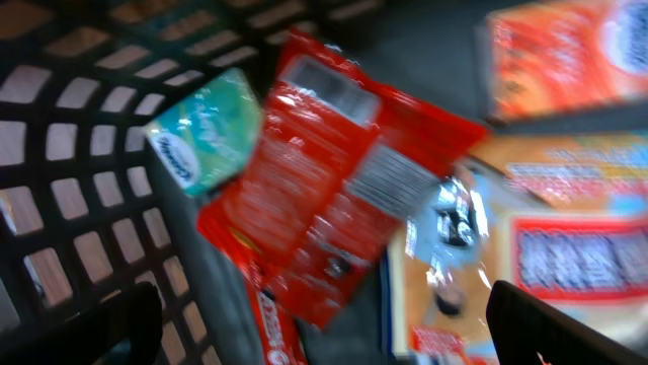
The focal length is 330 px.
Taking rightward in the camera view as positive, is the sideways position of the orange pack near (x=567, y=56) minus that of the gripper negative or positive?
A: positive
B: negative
A: positive
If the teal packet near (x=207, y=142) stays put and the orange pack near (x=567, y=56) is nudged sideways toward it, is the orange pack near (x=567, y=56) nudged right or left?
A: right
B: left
B: left
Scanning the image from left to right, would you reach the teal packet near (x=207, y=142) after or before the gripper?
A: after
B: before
B: before
